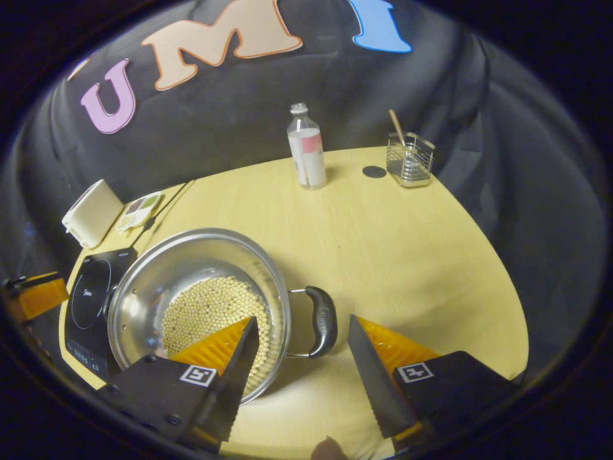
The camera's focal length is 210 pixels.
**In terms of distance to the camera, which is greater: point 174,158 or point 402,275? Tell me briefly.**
Looks like point 174,158.

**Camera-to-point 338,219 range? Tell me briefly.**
The depth is 346 mm.

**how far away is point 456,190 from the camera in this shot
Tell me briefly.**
Depth: 578 mm.

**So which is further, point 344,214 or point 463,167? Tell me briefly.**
Point 463,167.

